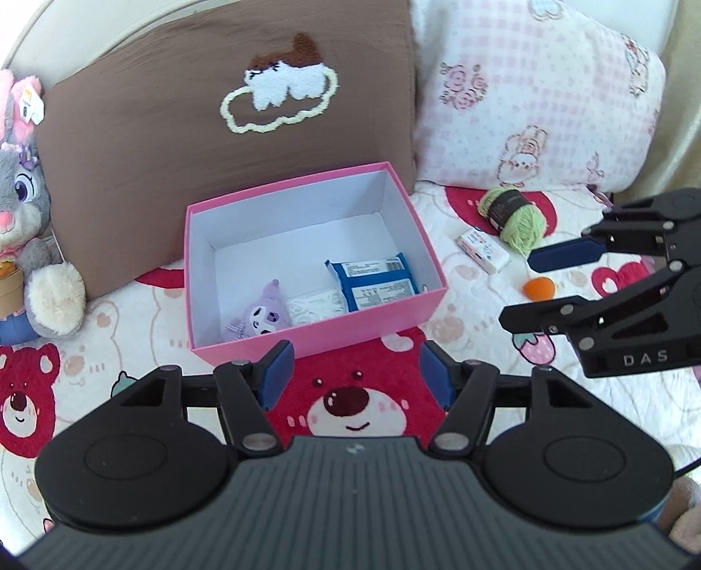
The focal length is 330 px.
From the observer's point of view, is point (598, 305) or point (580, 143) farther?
point (580, 143)

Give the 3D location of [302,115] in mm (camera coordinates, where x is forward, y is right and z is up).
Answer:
(380, -65, 198)

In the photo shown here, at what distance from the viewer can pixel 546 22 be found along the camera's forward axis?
0.323 metres

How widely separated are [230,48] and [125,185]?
237 mm

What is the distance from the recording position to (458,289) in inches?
18.06

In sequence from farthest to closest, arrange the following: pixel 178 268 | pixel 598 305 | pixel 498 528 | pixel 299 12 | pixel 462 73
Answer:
pixel 178 268 > pixel 462 73 > pixel 299 12 > pixel 598 305 > pixel 498 528

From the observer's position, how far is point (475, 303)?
1.466 ft

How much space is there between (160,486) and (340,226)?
48.2cm

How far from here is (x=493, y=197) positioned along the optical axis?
48.7 cm

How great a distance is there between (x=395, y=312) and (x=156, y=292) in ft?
1.203

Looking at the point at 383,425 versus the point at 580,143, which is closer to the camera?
the point at 383,425

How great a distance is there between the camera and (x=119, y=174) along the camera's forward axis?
1.181 ft

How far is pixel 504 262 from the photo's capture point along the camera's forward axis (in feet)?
1.513

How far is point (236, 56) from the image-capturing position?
1.092 ft

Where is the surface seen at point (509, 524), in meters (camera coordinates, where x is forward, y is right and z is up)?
(0.035, 0.025, -0.040)

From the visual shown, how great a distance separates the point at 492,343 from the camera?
1.357 feet

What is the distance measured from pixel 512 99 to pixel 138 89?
1.827 ft

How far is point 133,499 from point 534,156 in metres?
0.650

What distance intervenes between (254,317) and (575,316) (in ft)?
1.159

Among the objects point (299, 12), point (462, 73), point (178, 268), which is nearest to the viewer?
point (299, 12)

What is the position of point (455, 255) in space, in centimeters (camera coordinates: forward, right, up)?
(48.7, 15.8, 2.2)

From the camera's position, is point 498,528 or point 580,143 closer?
point 498,528

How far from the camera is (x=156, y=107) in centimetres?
34.0
